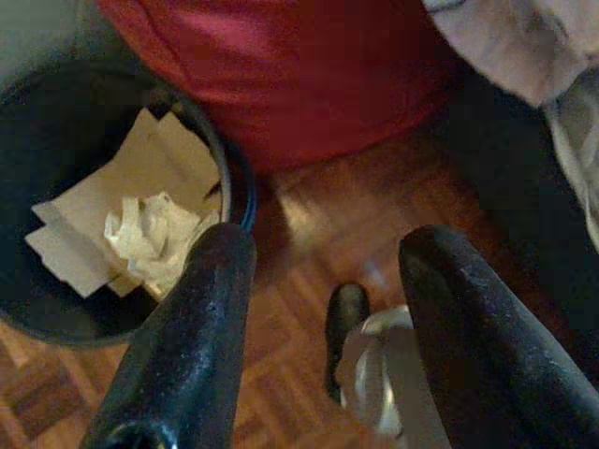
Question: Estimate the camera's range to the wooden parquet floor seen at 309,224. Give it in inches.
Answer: I'd say 25.5 inches.

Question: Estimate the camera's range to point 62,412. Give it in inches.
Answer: I'd say 26.9 inches.

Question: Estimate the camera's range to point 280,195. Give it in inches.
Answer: I'd say 25.7 inches.

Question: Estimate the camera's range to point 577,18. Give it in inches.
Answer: I'd say 9.5 inches.

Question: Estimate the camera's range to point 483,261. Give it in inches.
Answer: I'd say 3.2 inches.

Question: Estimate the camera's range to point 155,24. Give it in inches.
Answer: I'd say 10.8 inches.

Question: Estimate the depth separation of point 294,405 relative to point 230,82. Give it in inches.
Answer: Point 294,405 is 11.0 inches farther back.

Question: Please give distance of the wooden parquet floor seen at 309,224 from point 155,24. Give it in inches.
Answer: Somewhere around 16.5 inches.

